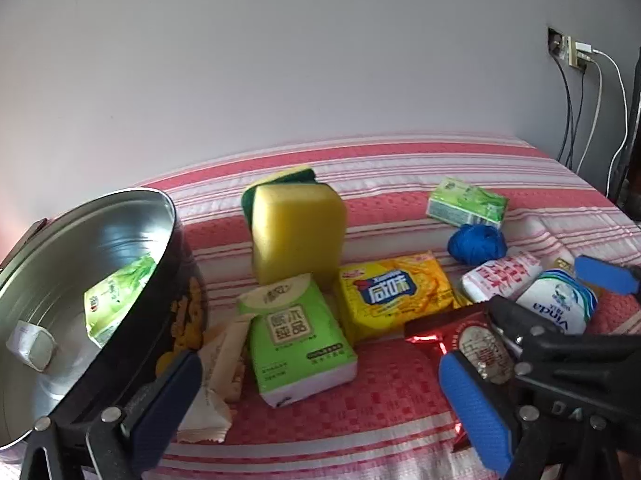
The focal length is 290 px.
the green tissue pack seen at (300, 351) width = 42 mm
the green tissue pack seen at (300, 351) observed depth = 122 mm
